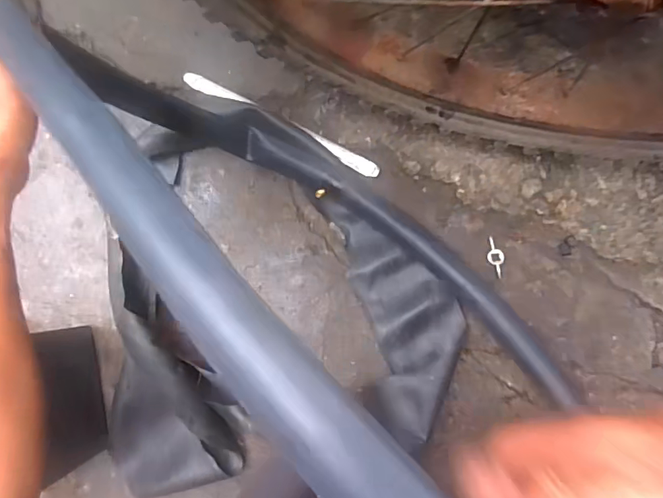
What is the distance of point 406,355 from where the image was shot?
22.13 inches

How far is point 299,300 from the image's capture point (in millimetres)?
582

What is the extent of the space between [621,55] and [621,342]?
1.052 feet

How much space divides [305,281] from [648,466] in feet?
1.49

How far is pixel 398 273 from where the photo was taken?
56.4cm

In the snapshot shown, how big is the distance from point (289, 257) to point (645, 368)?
16.46 inches

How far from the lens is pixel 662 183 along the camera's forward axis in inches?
21.71

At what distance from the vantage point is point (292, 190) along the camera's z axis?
601 millimetres

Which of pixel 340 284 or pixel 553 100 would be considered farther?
pixel 340 284

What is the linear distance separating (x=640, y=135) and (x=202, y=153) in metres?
0.48

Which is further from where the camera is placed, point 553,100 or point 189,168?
point 189,168

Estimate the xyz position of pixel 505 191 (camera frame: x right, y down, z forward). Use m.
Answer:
(0.204, -0.067, 0.575)

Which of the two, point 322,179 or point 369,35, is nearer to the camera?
point 369,35

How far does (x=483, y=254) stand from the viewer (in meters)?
0.58

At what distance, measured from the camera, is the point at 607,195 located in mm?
563

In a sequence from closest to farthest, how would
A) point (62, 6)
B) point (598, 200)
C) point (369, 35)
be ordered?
point (369, 35), point (598, 200), point (62, 6)

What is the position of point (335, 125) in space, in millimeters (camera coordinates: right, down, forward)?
(5, -153, 602)

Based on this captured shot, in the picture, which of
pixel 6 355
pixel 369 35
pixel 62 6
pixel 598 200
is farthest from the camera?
pixel 62 6

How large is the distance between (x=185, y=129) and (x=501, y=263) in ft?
1.30

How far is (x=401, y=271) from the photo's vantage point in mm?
564

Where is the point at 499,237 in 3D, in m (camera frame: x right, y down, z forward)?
(0.197, -0.014, 0.577)

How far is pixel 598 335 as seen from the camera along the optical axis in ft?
1.82

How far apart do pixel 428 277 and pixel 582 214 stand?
19.4cm
